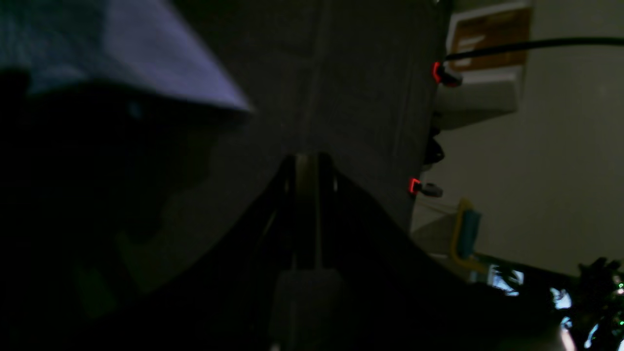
What's the camera depth reading for the spot at <91, 41>?
12.4 centimeters
what is distance of the t-shirt located at <122, 53> to the camera
13.6 centimeters
The spot at <425, 82> — depth?
49.4 centimeters
How much is the distance from the t-shirt located at <122, 53> to the spot at <230, 132>?
7.7 centimeters
Tell me the distance from the viewpoint to the spot at <356, 126>.
33.0 centimeters
